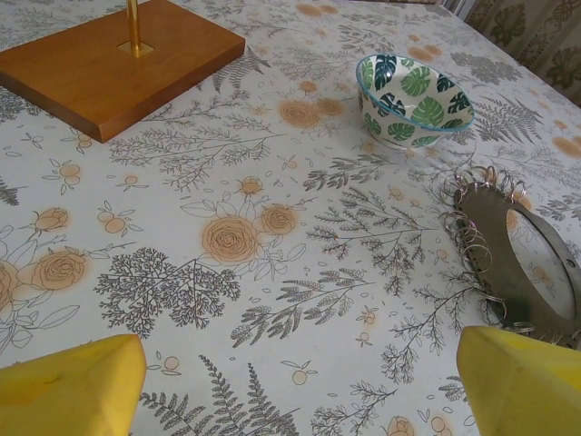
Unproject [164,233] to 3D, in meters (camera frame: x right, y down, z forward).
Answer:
(-0.089, 0.011, 0.244)

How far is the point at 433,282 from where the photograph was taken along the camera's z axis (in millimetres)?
273

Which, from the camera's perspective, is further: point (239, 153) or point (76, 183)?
point (239, 153)

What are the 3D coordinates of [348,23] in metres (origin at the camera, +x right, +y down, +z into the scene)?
(0.084, -0.299, 0.538)

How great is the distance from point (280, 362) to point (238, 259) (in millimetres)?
74

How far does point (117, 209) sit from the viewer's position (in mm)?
247

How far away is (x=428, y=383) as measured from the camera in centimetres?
22.2

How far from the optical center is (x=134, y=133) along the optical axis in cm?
29.5

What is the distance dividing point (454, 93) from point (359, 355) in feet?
0.952

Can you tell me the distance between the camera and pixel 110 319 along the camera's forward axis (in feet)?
0.663

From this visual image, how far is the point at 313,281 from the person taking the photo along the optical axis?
0.249 metres

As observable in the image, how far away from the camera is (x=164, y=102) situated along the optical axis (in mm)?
324

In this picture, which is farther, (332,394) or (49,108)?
(49,108)

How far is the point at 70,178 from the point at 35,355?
12.6cm

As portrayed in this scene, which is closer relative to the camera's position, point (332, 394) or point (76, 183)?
point (332, 394)

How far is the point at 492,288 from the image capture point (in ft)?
0.907

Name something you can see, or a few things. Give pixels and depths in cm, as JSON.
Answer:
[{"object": "plate", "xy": [481, 227], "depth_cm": 31.2}]

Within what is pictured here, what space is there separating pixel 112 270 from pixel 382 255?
0.192m
